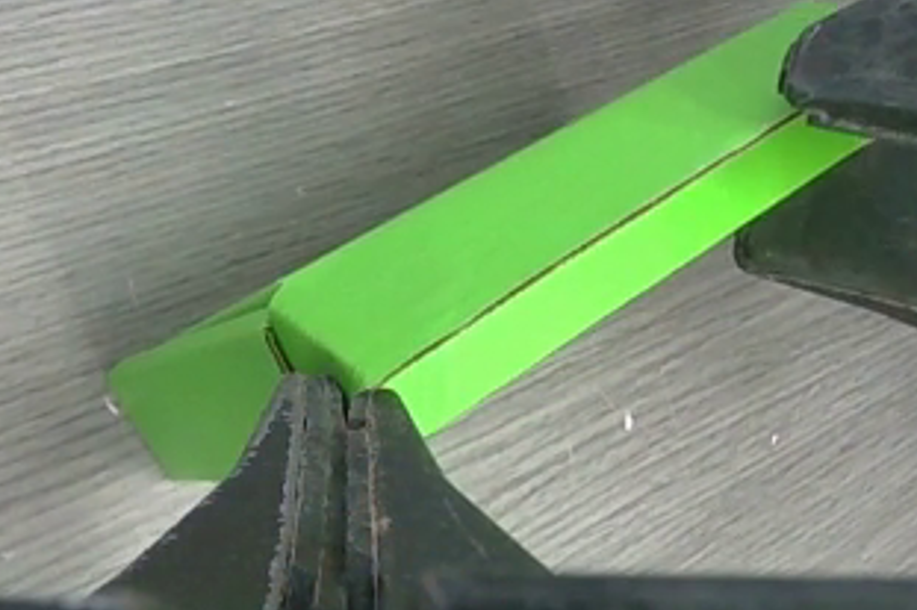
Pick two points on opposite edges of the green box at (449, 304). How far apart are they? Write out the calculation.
Real span ≈ 12.5 cm
Endpoints: (157, 460), (800, 118)
Span in pixels = √((800 − 157)² + (460 − 118)²) = 728 px
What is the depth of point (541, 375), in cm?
27.0
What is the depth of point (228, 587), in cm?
8.3
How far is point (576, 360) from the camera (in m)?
0.276
